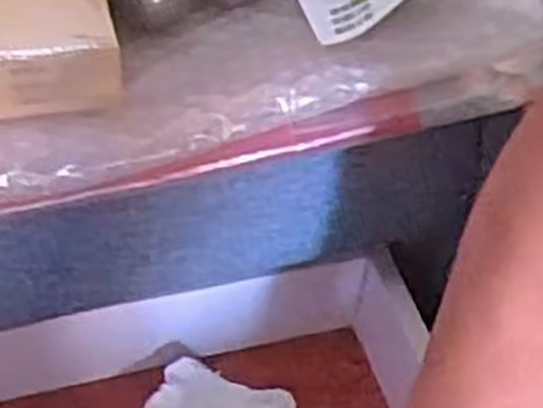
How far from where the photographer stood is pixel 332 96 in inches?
15.71

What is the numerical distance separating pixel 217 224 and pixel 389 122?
0.088 metres

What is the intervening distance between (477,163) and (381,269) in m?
0.096

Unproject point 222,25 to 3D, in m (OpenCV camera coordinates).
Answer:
(-0.021, -0.077, 0.441)

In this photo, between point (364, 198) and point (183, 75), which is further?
point (364, 198)

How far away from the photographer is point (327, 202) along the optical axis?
17.96 inches

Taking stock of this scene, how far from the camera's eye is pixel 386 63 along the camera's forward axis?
1.325ft

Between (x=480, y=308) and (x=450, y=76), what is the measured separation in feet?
0.363

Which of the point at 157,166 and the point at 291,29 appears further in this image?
the point at 291,29

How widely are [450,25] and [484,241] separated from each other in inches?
4.69

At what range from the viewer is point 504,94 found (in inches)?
16.87

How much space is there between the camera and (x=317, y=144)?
0.415 m

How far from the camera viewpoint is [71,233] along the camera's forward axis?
41.8 centimetres

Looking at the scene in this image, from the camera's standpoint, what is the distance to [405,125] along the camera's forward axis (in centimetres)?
42.2

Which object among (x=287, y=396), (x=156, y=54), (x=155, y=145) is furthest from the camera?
(x=287, y=396)

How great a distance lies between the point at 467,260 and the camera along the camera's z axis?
0.348 metres

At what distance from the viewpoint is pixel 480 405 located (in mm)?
362

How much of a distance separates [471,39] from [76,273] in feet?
0.633

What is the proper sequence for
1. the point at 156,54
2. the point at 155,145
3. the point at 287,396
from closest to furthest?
the point at 155,145 < the point at 156,54 < the point at 287,396

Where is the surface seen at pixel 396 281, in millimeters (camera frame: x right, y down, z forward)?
(66, 41, 529)

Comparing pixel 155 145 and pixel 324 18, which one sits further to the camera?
pixel 324 18

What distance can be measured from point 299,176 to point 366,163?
0.031 m

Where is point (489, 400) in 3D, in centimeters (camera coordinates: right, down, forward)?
(7.9, 7.1, 35.9)
